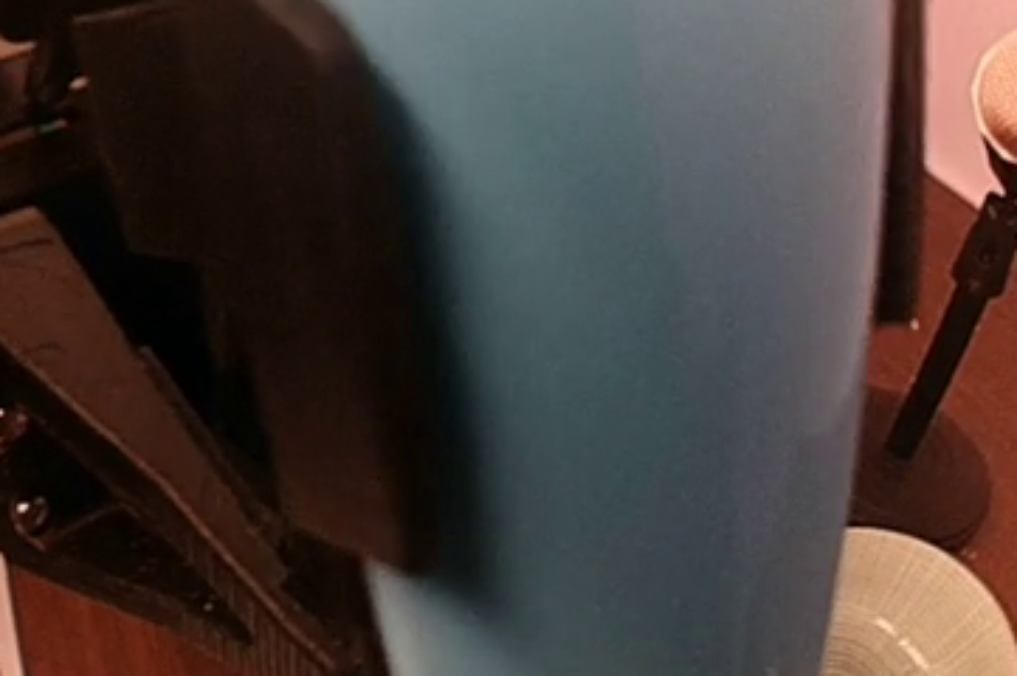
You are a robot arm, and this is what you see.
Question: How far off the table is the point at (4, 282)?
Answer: Roughly 26.8 centimetres.

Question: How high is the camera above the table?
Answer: Roughly 34.0 centimetres.

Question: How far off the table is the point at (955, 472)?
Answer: Roughly 1.9 centimetres.

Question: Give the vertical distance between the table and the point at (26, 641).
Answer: Roughly 0.0 centimetres.

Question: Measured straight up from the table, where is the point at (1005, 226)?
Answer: Roughly 16.1 centimetres.

